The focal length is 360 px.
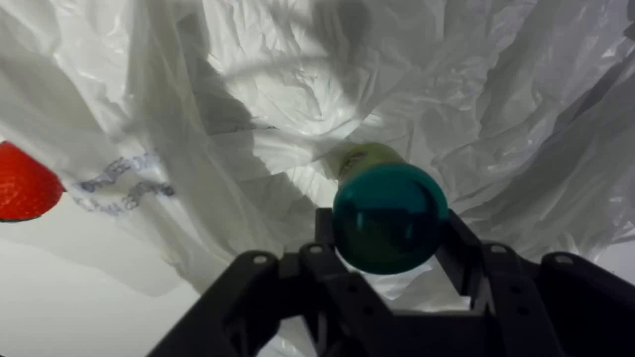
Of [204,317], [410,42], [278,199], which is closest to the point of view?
[204,317]

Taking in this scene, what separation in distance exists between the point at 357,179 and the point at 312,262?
0.05 m

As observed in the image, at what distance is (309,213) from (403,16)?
125 mm

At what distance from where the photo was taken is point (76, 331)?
14.35 inches

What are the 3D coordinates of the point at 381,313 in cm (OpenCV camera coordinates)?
(1.5, 3.2, 8.7)

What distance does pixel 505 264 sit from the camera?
115mm

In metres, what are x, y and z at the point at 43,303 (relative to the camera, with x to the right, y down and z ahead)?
(-0.250, 0.111, 0.331)

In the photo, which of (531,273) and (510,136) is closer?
(531,273)

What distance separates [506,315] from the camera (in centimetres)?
8.6

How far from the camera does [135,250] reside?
0.28m

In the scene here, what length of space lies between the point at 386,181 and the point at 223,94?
0.10m

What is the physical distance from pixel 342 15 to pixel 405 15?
2.8 cm

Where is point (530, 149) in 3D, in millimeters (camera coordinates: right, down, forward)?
(116, -17, 200)

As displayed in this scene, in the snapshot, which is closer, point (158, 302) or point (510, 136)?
point (510, 136)

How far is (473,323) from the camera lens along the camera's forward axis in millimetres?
93

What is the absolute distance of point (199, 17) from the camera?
0.551ft

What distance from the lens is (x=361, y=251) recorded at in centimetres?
16.3

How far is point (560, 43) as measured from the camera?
16.2 centimetres

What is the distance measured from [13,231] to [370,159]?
0.890 ft

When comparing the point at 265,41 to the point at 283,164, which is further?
the point at 283,164

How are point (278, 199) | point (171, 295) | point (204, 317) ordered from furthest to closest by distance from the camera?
point (171, 295), point (278, 199), point (204, 317)

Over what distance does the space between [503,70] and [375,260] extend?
11.5 cm

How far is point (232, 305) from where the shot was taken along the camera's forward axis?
96mm
